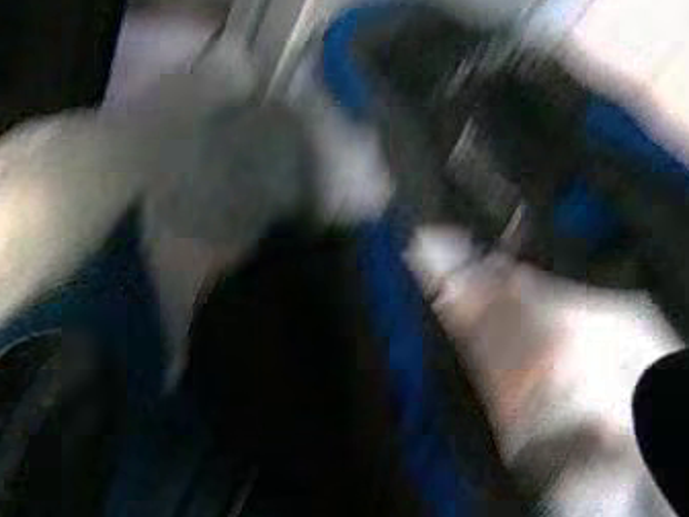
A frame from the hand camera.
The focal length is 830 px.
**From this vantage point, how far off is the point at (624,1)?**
Approx. 255 millimeters.

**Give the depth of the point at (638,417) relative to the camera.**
Approx. 105 millimeters.

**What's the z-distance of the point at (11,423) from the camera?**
Approx. 73 millimeters.

